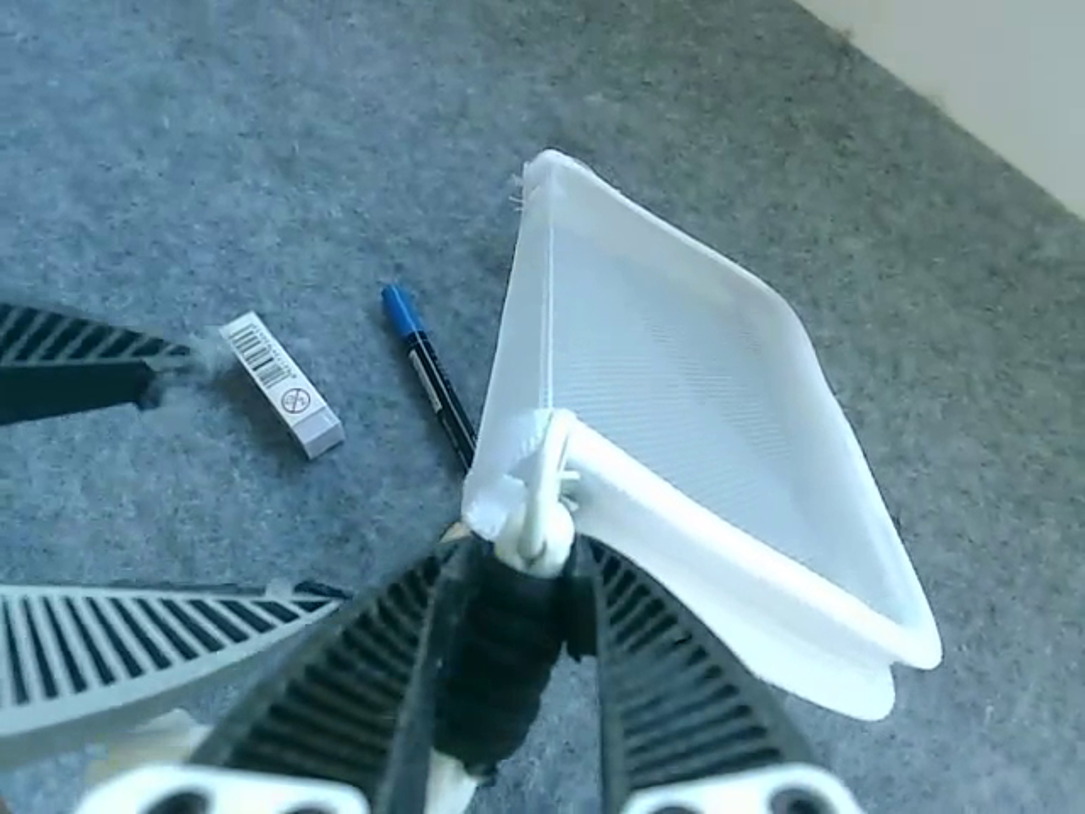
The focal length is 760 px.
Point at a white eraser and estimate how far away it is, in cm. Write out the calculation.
Position in the image: (278, 385)
Opposite edges: (265, 395), (300, 369)
Size in pixels = sqrt((300 - 265)**2 + (395 - 369)**2) = 44 px
Real size ~ 1.6 cm
Depth = focal length * real size / size in pixels = 760 * 1.6 / 44 = 27.6 cm
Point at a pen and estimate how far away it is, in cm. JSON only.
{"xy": [424, 372], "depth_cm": 30.5}
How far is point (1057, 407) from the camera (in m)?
0.353
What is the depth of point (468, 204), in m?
0.353
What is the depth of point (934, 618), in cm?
29.8
